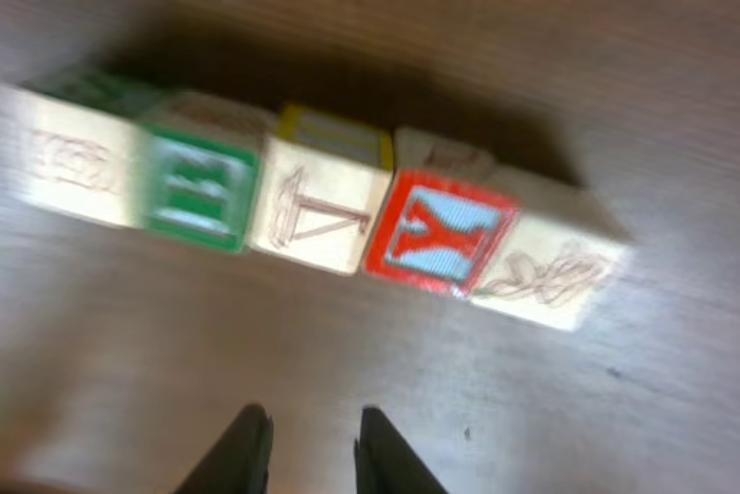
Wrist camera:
Operator: In the real world, how wide is the block seen at x=328, y=156? In cm, please. Answer in JSON.
Robot: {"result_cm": 3.0}
